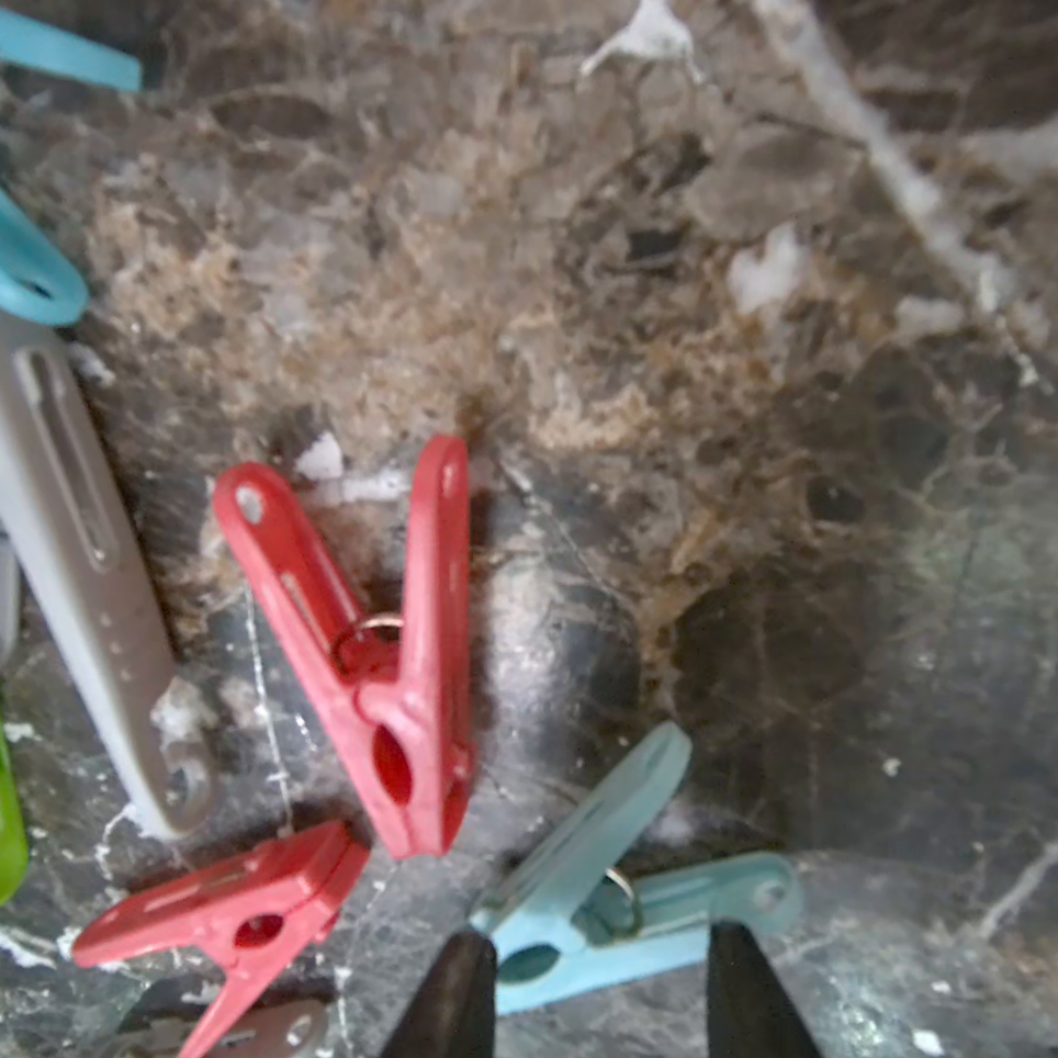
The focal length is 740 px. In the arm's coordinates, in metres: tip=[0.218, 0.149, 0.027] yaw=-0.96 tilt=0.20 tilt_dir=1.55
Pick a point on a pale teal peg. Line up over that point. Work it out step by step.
Pale teal peg: pixel (581, 863)
Where the gripper would land: (615, 894)
Error right in the picture ≈ -0.004 m
Error up in the picture ≈ 0.008 m
Picture right, in the arm's axes = (cos(yaw), sin(yaw)) = (cos(-0.96), sin(-0.96)) = (0.574, -0.819)
Picture up, in the arm's axes = (-sin(yaw), cos(yaw)) = (0.819, 0.574)
Move = error right * picture right + error up * picture up = -0.004 * (0.574, -0.819) + 0.008 * (0.819, 0.574) = (0.004, 0.008) m
Target = tip + move = (0.218, 0.149) + (0.004, 0.008) = (0.222, 0.157) m
Distance to move = sqrt(0.004^2 + 0.008^2) = 0.009 m
Lined up to begin with (within 0.02 m)? 0.009 < 0.02, so yes
